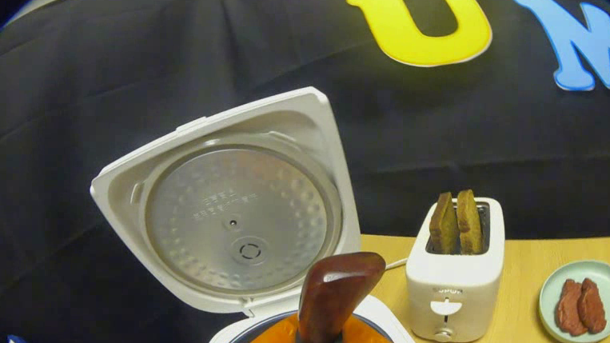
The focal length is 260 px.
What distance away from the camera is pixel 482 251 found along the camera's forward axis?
23.4 cm

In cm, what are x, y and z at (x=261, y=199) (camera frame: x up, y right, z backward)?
(-2.7, -3.7, -21.6)

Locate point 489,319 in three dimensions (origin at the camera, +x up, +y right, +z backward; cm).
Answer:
(-20.5, 23.8, -21.0)

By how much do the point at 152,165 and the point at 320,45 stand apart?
23.58 inches

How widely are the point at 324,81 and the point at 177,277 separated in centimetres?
61.3

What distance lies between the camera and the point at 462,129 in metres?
0.493

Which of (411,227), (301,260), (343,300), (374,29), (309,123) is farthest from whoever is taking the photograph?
(411,227)

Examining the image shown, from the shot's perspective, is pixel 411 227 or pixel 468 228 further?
pixel 411 227

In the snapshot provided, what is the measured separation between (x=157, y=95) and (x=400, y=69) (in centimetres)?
81.9

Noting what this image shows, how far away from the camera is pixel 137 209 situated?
0.626ft

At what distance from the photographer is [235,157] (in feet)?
0.653

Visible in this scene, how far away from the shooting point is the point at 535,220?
41.7 cm

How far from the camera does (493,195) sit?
486 millimetres

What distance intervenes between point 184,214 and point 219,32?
88.3 cm

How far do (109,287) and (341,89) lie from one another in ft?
3.401

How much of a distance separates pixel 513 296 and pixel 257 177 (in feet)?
1.459

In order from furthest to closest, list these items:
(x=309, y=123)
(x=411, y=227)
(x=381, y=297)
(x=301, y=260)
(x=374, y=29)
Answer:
(x=411, y=227) > (x=374, y=29) > (x=381, y=297) > (x=301, y=260) > (x=309, y=123)

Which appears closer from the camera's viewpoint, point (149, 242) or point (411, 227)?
point (149, 242)

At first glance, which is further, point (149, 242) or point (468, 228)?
point (468, 228)

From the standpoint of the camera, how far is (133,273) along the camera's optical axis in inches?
27.92

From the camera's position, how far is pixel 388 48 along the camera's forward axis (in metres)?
0.521

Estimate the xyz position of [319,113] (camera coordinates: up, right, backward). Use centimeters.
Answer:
(5.0, 1.1, -19.2)

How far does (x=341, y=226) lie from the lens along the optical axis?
241 millimetres
